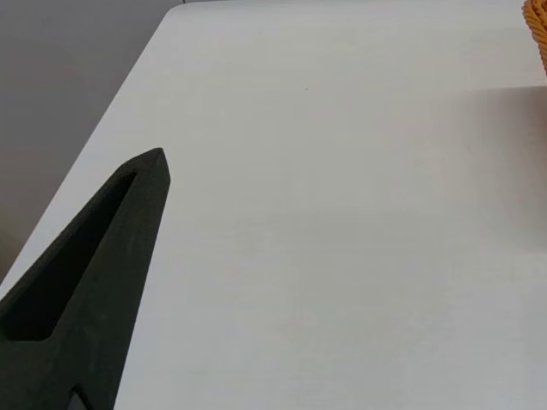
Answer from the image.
How far would I have to move to get from point (206, 381) to point (483, 182) in a straight line in millimeters?

243 mm

Compute the norm of the vector from point (184, 15) to point (261, 370). In millimeters, please.

I get 520 mm.

For my depth test, please say which of point (261, 370) and point (444, 8) is the farther object.

Point (444, 8) is further away.

If I'm looking through this camera, how far away is point (184, 15) in millimeters?

Roughly 707 mm from the viewpoint.

Can you tell me whether point (62, 217) or point (33, 391) is closer to the camera?

Point (33, 391) is nearer the lens.

Point (206, 381) — depth in millimeters?

About 320 mm.

Work out how far point (483, 182) is from the camera's viewpoint. In millimeters, please.

405 mm.

